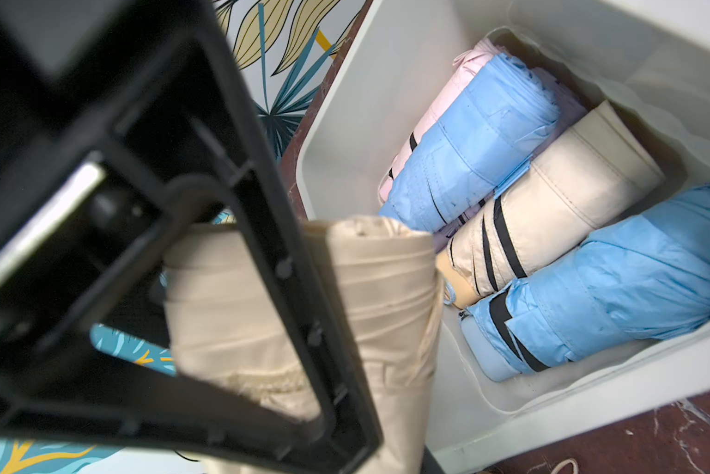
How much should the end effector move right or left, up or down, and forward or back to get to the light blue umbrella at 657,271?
Right 0.180 m, up 0.013 m and forward 0.088 m

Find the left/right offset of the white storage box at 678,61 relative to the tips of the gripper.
Right 0.134 m

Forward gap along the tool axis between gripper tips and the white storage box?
0.076 m

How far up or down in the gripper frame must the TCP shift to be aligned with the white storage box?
Up 0.102 m

